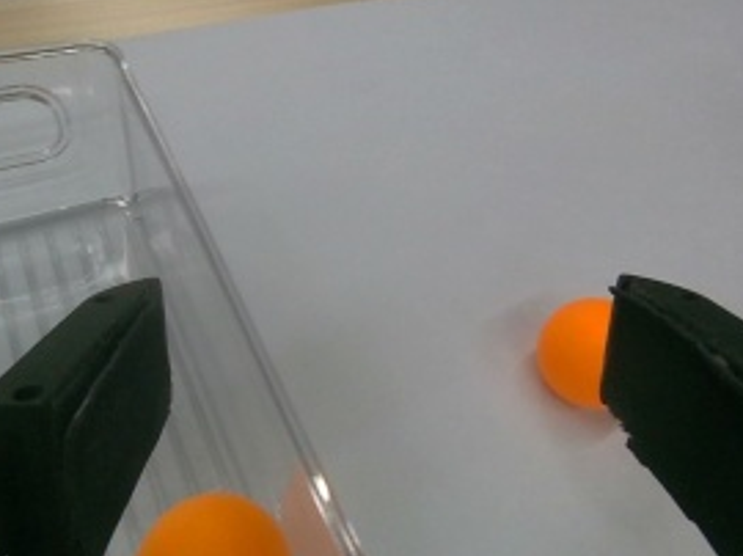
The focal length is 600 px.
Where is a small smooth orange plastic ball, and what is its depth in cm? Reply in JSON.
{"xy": [573, 339], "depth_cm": 20.7}
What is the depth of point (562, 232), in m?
0.281
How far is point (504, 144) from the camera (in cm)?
31.5
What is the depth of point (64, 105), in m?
0.213
